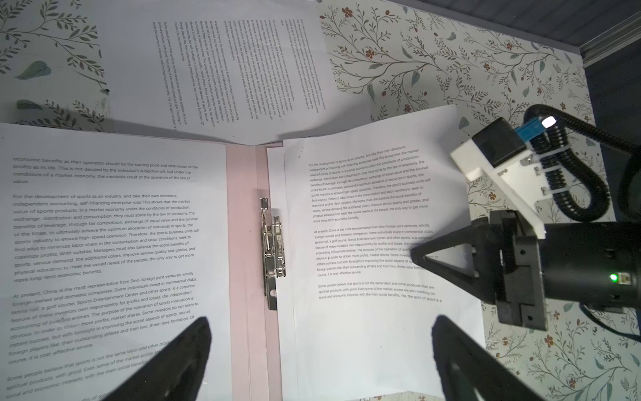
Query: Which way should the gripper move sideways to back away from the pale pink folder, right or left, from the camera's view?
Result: Right
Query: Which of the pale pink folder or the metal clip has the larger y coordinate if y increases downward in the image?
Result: The pale pink folder
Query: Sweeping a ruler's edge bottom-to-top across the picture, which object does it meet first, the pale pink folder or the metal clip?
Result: The pale pink folder
